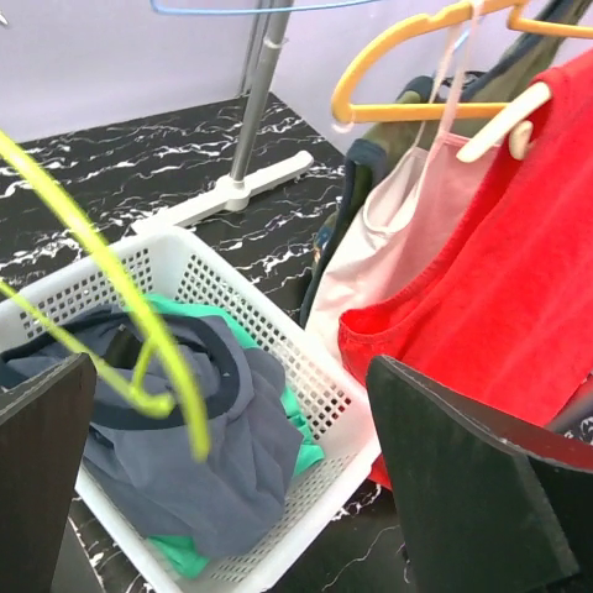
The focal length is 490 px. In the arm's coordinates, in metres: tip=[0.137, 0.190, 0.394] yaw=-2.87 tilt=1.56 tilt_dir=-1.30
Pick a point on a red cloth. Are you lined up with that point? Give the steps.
Red cloth: at (512, 315)
Going straight down, the gripper lands at: (165, 573)
Error right in the picture ≈ 0.247 m
Error up in the picture ≈ 0.153 m
Picture right, in the arm's axes = (cos(yaw), sin(yaw)) = (cos(-2.87), sin(-2.87)) = (-0.963, -0.268)
Picture up, in the arm's axes = (-sin(yaw), cos(yaw)) = (0.268, -0.963)
Move = error right × picture right + error up × picture up = 0.247 × (-0.963, -0.268) + 0.153 × (0.268, -0.963) = (-0.197, -0.214) m
Goal = tip + move = (0.137, 0.190) + (-0.197, -0.214) = (-0.060, -0.024) m
Distance to move = √((-0.197)² + (-0.214)²) = 0.291 m
Lined up (within 0.02 m)? 0.291 ≥ 0.02, so no
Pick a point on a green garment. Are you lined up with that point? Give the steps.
Green garment: at (187, 562)
Going straight down, the gripper lands at: (165, 573)
Error right in the picture ≈ 0.018 m
Error up in the picture ≈ 0.011 m
Picture right, in the arm's axes = (cos(yaw), sin(yaw)) = (cos(-2.87), sin(-2.87)) = (-0.963, -0.268)
Picture up, in the arm's axes = (-sin(yaw), cos(yaw)) = (0.268, -0.963)
Move = error right × picture right + error up × picture up = 0.018 × (-0.963, -0.268) + 0.011 × (0.268, -0.963) = (-0.014, -0.015) m
Goal = tip + move = (0.137, 0.190) + (-0.014, -0.015) = (0.123, 0.175) m
Distance to move = √((-0.014)² + (-0.015)²) = 0.021 m
Lined up (within 0.02 m)? 0.021 ≥ 0.02, so no
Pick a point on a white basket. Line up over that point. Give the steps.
White basket: at (168, 262)
Going straight down, the gripper lands at: (165, 573)
Error right in the picture ≈ -0.026 m
Error up in the picture ≈ 0.333 m
Picture right, in the arm's axes = (cos(yaw), sin(yaw)) = (cos(-2.87), sin(-2.87)) = (-0.963, -0.268)
Picture up, in the arm's axes = (-sin(yaw), cos(yaw)) = (0.268, -0.963)
Move = error right × picture right + error up × picture up = -0.026 × (-0.963, -0.268) + 0.333 × (0.268, -0.963) = (0.114, -0.314) m
Goal = tip + move = (0.137, 0.190) + (0.114, -0.314) = (0.251, -0.124) m
Distance to move = √(0.114² + (-0.314)²) = 0.334 m
Lined up before moving (within 0.02 m)? 0.334 ≥ 0.02, so no
